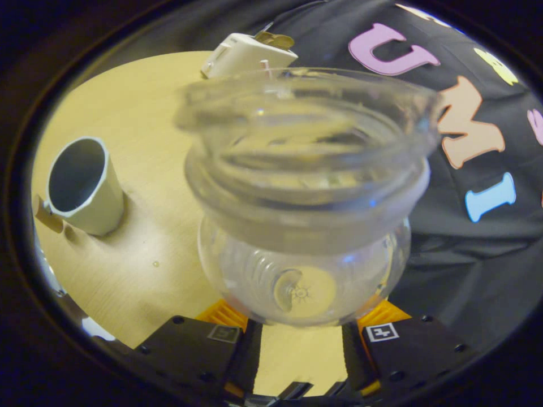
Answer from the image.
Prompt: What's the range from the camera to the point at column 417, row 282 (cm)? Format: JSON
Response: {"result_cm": 64.3}

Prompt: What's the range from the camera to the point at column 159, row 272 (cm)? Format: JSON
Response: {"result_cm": 21.0}

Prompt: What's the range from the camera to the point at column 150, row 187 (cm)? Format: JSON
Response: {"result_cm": 24.6}

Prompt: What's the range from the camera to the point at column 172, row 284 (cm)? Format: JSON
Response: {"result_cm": 21.3}

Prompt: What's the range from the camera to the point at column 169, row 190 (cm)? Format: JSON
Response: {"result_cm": 26.1}

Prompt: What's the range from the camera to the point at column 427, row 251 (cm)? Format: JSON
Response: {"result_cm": 59.0}

